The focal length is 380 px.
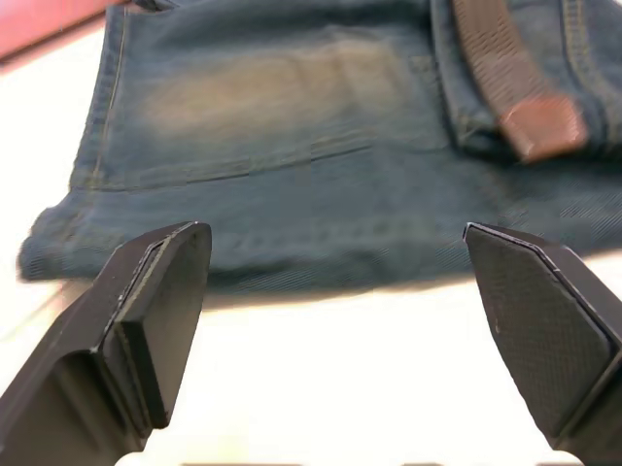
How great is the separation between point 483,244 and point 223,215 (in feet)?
0.478

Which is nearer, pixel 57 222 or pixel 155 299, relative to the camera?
pixel 155 299

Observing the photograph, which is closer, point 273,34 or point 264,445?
point 264,445

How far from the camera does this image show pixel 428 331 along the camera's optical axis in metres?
0.177

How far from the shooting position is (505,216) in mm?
191

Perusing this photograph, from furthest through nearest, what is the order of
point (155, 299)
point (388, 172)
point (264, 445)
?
point (388, 172) > point (264, 445) > point (155, 299)

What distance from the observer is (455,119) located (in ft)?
0.735

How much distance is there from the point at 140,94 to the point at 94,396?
258 mm

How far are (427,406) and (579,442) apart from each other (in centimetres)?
10.4

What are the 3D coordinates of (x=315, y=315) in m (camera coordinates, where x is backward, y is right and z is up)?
(-0.188, 0.002, -0.040)

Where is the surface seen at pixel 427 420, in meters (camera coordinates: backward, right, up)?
(-0.156, 0.048, -0.077)

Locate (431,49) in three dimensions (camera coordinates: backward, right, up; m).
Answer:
(-0.265, 0.084, 0.127)

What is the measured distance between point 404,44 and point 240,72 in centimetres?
11.9

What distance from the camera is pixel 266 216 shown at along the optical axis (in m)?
0.204

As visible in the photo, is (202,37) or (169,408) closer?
(169,408)

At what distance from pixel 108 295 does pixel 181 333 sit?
1.7 cm

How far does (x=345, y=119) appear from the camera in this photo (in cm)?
23.7

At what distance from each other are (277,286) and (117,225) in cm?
9.0

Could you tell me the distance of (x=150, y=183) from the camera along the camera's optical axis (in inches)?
8.83

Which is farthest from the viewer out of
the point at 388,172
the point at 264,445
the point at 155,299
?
the point at 388,172

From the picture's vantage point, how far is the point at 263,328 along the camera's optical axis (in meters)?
0.188

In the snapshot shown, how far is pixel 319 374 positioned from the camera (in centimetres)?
17.2

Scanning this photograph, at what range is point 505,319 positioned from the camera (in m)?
0.083
